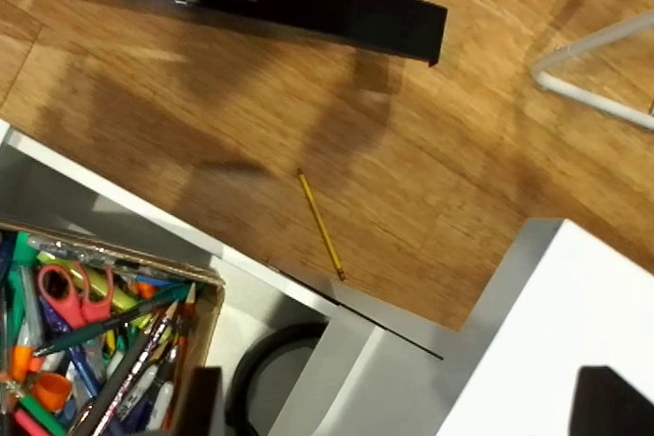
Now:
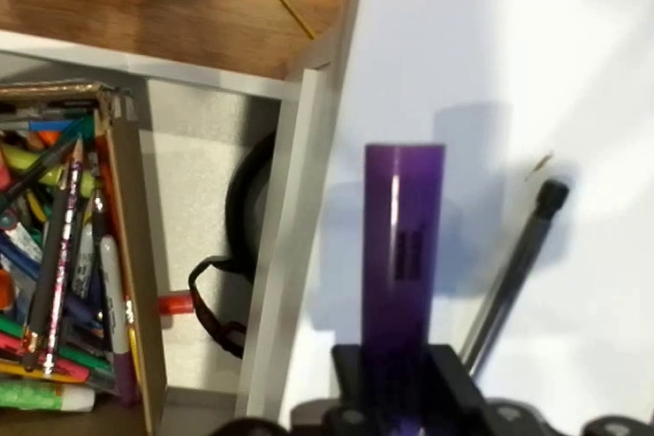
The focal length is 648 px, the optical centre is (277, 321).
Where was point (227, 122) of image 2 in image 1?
[262, 305]
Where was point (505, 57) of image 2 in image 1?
[549, 412]
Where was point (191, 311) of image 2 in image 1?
out of view
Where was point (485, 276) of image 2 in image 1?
out of view
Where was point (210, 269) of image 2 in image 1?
hidden
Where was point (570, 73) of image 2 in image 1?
hidden
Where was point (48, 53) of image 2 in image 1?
[167, 225]
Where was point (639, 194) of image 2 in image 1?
out of view
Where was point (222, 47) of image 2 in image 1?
[251, 221]
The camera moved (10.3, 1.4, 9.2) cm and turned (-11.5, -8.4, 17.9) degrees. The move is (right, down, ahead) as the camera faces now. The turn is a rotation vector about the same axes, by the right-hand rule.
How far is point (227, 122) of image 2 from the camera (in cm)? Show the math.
Match in image 1: (262, 305)
Lens distortion: small
With the camera's turn undone = (262, 305) rotated by (11.5, 8.4, -17.9) degrees = (332, 164)
Disparity in x = 332 - 227 = 105 px
Pixels from centre = 332 - 277 = 55 px
Depth = (focal length * move right - pixels from centre * move ahead) / disparity = (648 * 10.3 - 55 * 9.2) / 105 = (6674.4 - 506) / 105 = 6168.4 / 105 = 58.7 cm
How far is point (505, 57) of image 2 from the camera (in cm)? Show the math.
Match in image 1: (549, 412)
Lens distortion: small
With the camera's turn undone = (549, 412) rotated by (11.5, 8.4, -17.9) degrees = (665, 174)
Disparity in x = 665 - 505 = 160 px
Pixels from centre = 665 - 277 = 388 px
Depth = (focal length * move right - pixels from centre * move ahead) / disparity = (648 * 10.3 - 388 * 9.2) / 160 = (6674.4 - 3569.6) / 160 = 3104.8 / 160 = 19.4 cm
